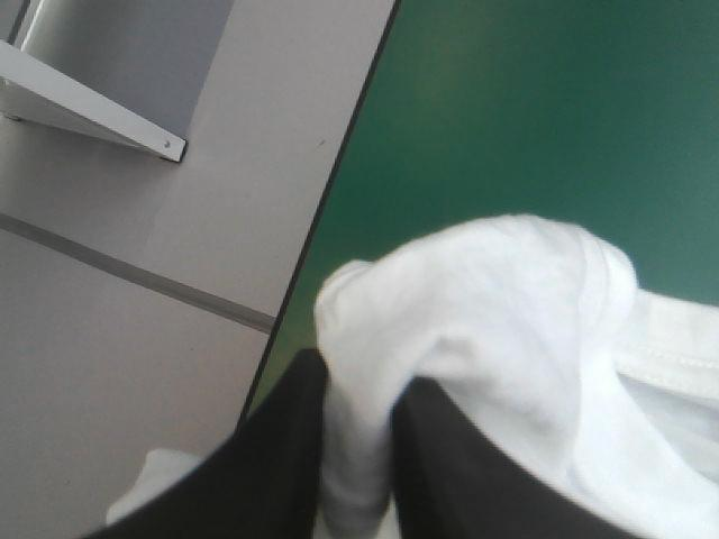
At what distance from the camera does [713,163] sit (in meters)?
0.178

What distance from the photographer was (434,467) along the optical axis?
7.4cm

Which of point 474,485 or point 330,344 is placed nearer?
point 474,485

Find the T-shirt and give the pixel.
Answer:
[494,326]

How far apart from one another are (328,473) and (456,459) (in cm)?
3.8

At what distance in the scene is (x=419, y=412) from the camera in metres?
0.089

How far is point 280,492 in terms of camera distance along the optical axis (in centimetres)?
6.7

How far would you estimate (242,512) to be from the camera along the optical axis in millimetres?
63

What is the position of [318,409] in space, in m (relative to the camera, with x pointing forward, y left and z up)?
(0.096, 0.006, -0.029)

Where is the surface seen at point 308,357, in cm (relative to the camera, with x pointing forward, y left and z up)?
(11.0, 0.9, -2.3)

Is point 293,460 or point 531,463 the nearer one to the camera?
point 293,460

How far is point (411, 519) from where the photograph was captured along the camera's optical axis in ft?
0.279

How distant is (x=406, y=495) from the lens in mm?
90

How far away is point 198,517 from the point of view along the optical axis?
62 millimetres

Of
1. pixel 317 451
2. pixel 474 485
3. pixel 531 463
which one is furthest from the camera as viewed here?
pixel 531 463

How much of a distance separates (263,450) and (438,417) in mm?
28

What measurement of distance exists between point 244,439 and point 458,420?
3.3 cm

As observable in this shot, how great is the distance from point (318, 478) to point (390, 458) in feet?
0.050
